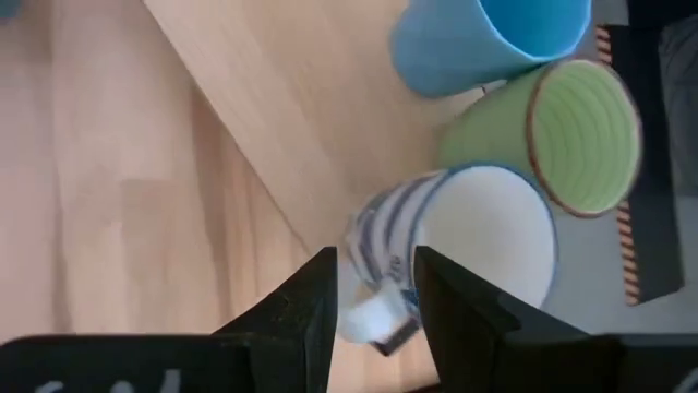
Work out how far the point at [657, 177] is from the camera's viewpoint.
78.0 inches
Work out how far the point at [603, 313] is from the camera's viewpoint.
70.4 inches
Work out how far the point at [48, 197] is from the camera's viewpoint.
12.1 inches
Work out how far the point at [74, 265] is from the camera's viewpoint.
12.3 inches
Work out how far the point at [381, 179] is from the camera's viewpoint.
10.6 inches
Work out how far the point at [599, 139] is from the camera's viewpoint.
8.6 inches
